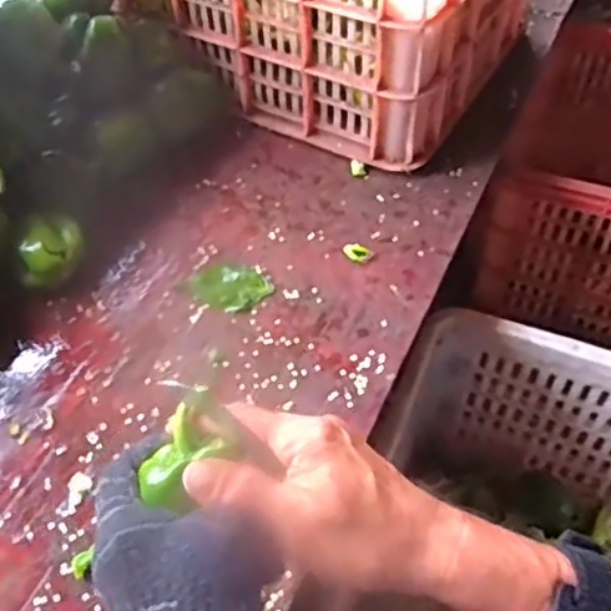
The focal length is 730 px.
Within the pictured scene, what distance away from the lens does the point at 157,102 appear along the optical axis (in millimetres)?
744

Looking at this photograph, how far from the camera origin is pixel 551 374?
0.742 metres

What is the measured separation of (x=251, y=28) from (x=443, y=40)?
192 mm

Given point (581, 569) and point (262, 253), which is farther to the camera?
point (262, 253)

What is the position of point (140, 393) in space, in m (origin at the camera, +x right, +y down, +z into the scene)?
(-0.137, 0.071, 0.608)

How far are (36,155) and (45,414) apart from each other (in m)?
0.259

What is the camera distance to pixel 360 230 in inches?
28.22

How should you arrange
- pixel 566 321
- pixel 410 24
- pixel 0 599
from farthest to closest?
1. pixel 566 321
2. pixel 410 24
3. pixel 0 599

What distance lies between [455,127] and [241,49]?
0.845ft

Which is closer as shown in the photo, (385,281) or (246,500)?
(246,500)

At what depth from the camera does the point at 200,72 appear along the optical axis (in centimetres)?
77.5

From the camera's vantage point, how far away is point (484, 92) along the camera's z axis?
0.835m

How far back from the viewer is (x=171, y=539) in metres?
0.362

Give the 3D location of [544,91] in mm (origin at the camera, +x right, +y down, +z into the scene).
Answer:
(358, -324, 1100)

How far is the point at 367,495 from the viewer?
378 millimetres

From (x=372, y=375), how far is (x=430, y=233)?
6.61 inches

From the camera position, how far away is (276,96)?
0.764 m

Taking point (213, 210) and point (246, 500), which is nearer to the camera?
point (246, 500)

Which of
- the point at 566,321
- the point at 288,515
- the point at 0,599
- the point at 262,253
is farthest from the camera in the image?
the point at 566,321

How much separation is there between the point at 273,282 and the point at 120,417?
0.182m

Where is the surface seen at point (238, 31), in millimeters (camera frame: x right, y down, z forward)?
(-68, -281, 719)

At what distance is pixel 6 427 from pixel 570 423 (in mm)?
547

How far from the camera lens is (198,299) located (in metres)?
0.662
